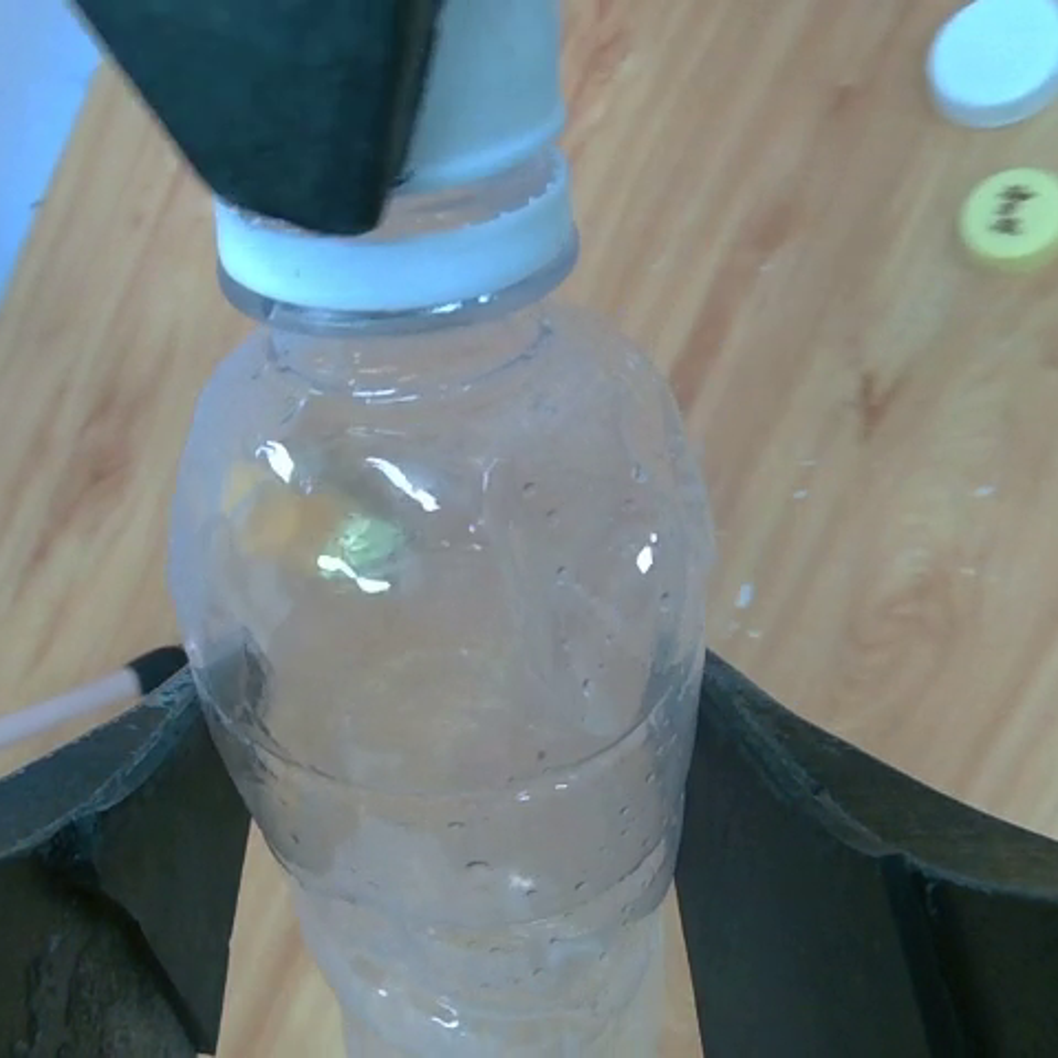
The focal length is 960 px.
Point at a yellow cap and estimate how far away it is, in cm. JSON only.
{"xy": [1019, 208], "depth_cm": 28.7}
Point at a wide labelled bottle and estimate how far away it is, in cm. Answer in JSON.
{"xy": [441, 519], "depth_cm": 8.3}
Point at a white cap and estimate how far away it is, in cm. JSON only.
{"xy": [999, 65], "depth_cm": 29.4}
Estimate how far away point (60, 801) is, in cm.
8.1
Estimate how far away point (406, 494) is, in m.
0.083
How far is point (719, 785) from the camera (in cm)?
11.2
